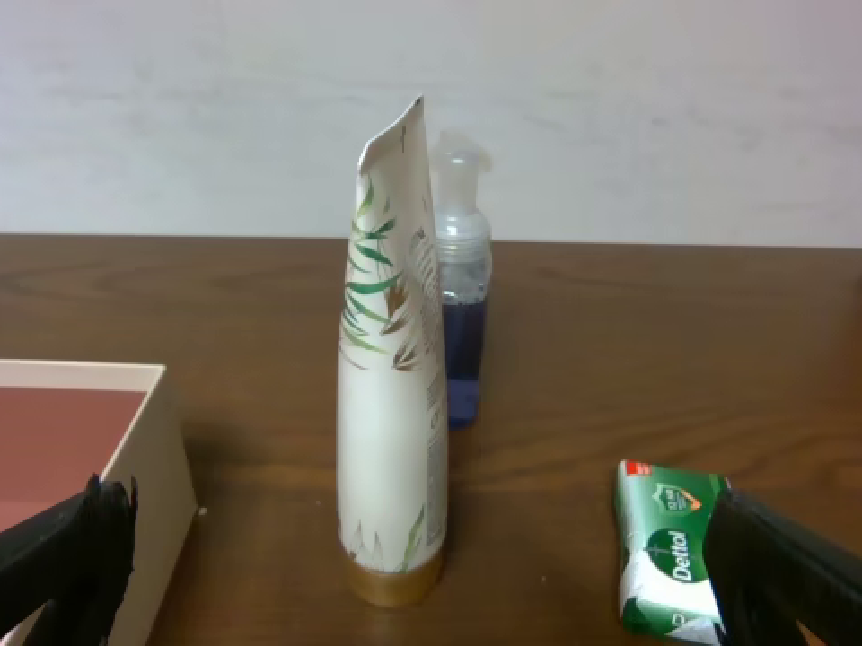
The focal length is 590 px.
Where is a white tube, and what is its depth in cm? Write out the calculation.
Pixel: (392, 359)
Edge pixels: (338, 351), (442, 351)
Apparent span = 442 - 338 = 104 px
Actual span: about 3.8 cm
Depth = focal length * actual span / apparent span = 590 * 3.8 / 104 = 21.6 cm
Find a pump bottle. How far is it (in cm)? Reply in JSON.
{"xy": [458, 270], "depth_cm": 32.0}
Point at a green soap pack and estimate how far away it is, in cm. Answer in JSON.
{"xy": [672, 575], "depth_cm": 25.0}
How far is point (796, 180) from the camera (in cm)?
59.9
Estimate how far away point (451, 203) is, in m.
0.327
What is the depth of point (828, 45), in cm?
53.2
